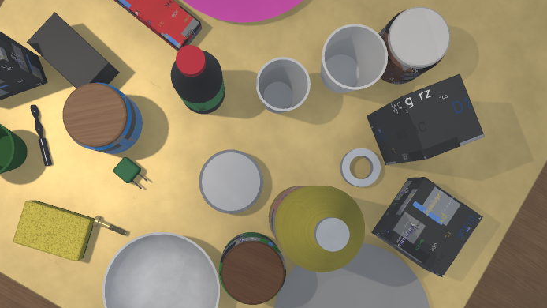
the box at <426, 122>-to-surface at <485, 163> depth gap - 204 millimetres
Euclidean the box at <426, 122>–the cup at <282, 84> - 251 millimetres
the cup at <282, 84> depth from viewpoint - 895 millimetres
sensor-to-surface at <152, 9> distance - 855 millimetres
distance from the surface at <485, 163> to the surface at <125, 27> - 530 millimetres
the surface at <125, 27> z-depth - 892 millimetres
